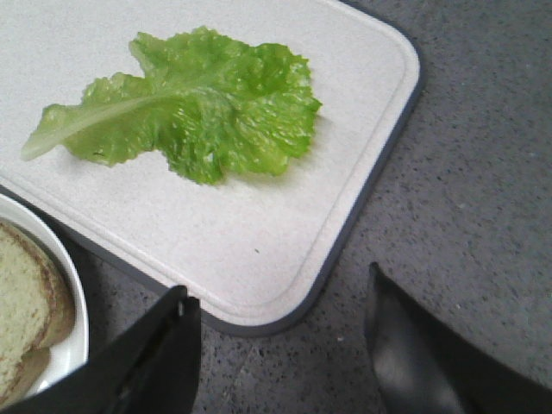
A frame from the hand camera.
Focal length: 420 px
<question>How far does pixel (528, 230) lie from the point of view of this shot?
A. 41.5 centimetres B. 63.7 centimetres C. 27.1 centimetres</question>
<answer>C</answer>
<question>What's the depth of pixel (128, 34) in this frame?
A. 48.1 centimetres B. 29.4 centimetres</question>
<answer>B</answer>
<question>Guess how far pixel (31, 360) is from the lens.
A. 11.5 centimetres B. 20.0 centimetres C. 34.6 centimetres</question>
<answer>B</answer>
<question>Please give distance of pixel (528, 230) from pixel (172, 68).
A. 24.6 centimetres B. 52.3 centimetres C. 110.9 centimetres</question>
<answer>A</answer>
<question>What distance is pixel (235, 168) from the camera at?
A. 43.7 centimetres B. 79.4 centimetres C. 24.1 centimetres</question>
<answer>C</answer>
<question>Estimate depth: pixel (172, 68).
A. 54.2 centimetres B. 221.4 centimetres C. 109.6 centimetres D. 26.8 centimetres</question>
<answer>D</answer>
